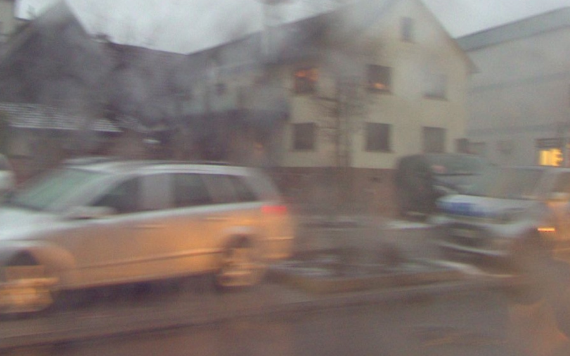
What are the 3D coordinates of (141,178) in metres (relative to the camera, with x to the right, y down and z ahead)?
(-1.56, 0.02, 6.65)

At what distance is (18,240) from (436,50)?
30628 mm

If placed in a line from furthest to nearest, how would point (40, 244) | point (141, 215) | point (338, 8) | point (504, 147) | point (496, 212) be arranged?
point (504, 147)
point (496, 212)
point (338, 8)
point (141, 215)
point (40, 244)

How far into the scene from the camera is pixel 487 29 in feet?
144

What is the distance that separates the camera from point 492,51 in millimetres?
43506

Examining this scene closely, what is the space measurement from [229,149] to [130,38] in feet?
34.4

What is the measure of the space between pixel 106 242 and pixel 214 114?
91.2ft

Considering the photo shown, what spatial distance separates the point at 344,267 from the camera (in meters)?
8.53

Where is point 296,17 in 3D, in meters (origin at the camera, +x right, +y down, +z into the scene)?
(0.15, -2.23, 9.12)

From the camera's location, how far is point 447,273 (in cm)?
911

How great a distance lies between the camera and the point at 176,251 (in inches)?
268

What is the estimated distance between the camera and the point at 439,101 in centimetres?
3396

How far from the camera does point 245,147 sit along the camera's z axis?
3474 centimetres

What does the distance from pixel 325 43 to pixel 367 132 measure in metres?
22.4

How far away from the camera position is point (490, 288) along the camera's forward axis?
10.2 metres

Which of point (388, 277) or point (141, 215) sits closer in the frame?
point (141, 215)

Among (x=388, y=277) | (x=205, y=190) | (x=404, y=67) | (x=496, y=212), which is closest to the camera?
(x=205, y=190)

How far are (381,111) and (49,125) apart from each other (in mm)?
16128

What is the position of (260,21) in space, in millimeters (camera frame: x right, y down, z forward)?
(-367, -2197, 9113)

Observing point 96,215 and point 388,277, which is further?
point 388,277

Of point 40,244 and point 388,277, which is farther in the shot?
point 388,277

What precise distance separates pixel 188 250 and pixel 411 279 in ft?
10.6

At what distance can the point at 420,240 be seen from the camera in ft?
35.1
